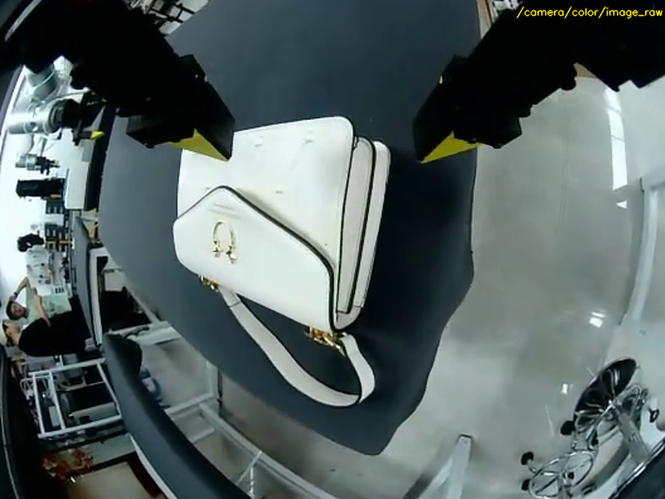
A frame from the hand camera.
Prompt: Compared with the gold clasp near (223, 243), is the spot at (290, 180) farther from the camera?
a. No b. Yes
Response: a. No

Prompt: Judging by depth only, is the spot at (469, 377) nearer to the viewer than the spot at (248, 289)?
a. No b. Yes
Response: a. No

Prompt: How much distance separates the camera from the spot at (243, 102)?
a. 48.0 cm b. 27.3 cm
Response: b. 27.3 cm

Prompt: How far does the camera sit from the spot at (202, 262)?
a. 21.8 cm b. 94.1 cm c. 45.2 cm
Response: a. 21.8 cm

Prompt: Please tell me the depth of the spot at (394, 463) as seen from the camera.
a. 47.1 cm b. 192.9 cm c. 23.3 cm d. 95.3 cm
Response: d. 95.3 cm

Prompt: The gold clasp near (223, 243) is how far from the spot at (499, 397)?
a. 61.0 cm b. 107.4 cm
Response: b. 107.4 cm

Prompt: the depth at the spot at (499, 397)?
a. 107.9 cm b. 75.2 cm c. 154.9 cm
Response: b. 75.2 cm

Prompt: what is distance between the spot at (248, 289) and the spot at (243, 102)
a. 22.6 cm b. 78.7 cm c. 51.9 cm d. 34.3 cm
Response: a. 22.6 cm

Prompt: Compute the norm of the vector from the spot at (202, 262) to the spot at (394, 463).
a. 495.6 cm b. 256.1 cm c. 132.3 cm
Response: c. 132.3 cm

